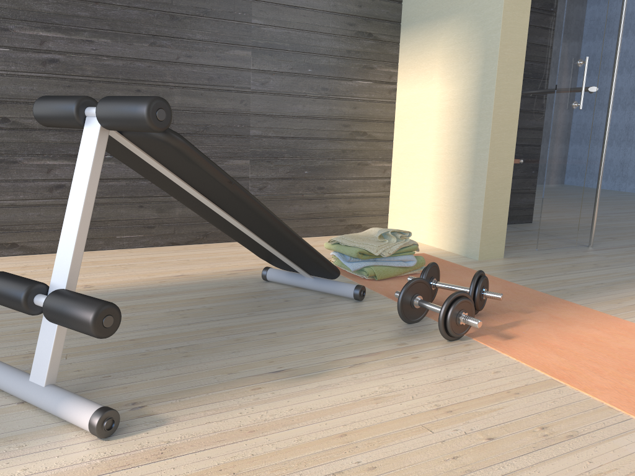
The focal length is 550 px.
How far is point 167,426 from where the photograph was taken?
127cm

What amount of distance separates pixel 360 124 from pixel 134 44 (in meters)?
1.46

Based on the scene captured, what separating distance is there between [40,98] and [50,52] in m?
1.48

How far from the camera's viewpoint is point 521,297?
2414mm

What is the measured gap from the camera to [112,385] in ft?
4.79

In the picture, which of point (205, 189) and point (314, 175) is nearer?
point (205, 189)

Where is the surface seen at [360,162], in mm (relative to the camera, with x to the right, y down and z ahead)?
(286, -500, 3646)

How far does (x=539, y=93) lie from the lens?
3.85 m

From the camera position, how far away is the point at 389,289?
2454 mm

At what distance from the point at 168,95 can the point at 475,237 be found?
1.87 metres

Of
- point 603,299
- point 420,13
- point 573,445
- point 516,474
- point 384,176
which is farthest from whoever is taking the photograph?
point 384,176

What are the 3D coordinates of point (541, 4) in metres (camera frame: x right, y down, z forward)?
(1.57, -1.64, 3.86)

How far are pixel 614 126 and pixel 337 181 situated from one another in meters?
6.04

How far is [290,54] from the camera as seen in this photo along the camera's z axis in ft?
10.7

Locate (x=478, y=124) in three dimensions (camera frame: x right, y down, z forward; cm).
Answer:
(89, -63, 304)

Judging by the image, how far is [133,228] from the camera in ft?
9.95

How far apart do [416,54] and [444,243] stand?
47.6 inches

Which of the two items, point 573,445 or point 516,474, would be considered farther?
point 573,445

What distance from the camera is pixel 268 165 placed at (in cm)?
334

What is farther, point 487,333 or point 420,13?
point 420,13

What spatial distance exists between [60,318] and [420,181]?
265 cm

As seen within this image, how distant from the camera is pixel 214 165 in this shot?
58.9 inches

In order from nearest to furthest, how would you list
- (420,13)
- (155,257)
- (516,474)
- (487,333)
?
(516,474) → (487,333) → (155,257) → (420,13)
